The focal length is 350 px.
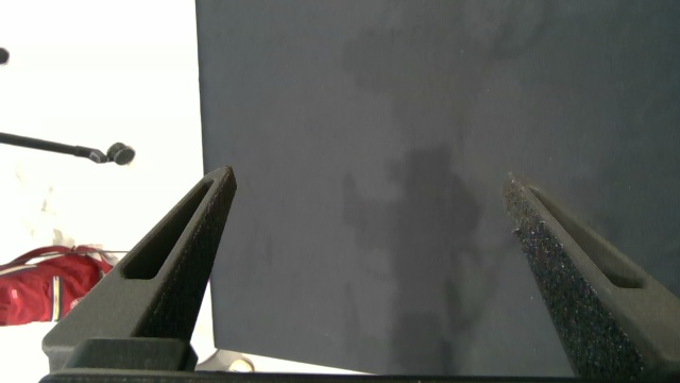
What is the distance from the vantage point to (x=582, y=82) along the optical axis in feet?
0.98

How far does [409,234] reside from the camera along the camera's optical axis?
0.35 metres

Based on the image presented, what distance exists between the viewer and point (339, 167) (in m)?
0.36

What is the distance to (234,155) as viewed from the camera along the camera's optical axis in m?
0.39

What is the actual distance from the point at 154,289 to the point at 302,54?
325 millimetres

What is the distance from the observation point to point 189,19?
387 mm

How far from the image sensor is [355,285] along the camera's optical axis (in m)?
0.38

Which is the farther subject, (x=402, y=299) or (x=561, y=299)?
(x=402, y=299)

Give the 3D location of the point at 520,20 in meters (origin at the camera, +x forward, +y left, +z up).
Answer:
(0.304, -0.160, 0.151)

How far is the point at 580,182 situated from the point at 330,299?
0.897 ft

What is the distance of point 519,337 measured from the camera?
1.121ft

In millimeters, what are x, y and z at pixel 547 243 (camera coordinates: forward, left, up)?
(96, -58, -15)

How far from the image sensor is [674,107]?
0.936 ft

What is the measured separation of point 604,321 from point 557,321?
20 mm

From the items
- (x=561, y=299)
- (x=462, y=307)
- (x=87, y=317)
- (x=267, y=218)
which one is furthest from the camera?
(x=267, y=218)

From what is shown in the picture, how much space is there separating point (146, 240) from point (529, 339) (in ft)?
1.22

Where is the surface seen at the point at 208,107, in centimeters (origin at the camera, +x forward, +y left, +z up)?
(38.9, 14.8, 9.4)

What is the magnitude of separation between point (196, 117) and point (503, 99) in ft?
1.08

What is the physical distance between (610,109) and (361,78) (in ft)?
0.73

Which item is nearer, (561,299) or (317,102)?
(561,299)

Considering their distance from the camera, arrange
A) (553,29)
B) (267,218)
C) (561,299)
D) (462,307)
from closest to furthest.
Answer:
(561,299)
(553,29)
(462,307)
(267,218)

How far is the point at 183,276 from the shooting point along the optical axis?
3.22 inches

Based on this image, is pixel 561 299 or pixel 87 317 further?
pixel 561 299
